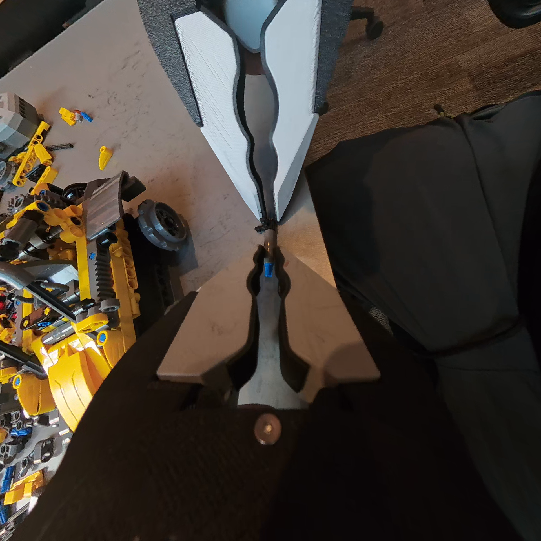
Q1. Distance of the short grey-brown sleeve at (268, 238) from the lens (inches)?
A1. 5.9 inches.

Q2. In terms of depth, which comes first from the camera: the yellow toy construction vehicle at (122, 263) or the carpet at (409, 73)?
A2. The yellow toy construction vehicle.

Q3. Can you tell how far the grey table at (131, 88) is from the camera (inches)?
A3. 10.0 inches.

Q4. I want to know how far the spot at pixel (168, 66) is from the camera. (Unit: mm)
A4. 109 millimetres.

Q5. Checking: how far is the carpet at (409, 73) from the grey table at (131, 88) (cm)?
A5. 108.9 centimetres.

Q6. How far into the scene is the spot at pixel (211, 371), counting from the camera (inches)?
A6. 2.6 inches.

